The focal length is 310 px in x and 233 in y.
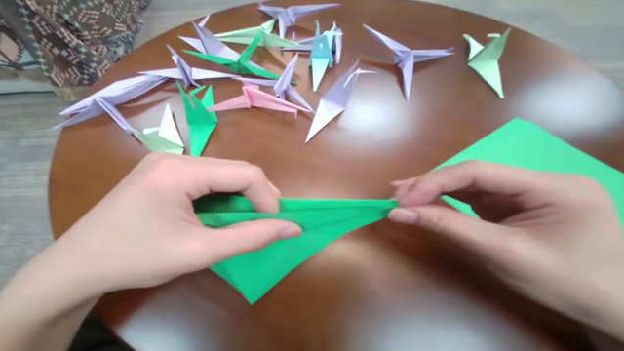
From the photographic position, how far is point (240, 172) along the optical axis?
0.510 ft

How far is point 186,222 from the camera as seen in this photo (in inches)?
5.68

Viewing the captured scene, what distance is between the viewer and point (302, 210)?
0.613 ft

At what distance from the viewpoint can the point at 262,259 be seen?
200 mm

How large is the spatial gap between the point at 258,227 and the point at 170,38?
0.37 m

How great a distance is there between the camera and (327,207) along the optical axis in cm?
18.8

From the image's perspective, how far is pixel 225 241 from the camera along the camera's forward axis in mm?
150

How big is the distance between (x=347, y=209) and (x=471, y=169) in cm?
7.1

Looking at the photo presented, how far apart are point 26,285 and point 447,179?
223 mm

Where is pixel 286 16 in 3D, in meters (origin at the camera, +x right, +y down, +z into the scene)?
(-0.032, -0.271, 0.371)

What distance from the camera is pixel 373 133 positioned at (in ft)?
4.21

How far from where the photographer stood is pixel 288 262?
0.671 feet

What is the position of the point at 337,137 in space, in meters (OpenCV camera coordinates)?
(0.101, -0.206, 1.259)

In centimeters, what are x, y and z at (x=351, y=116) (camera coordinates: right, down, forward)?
(15.4, -31.0, 122.1)

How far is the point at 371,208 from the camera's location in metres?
0.19
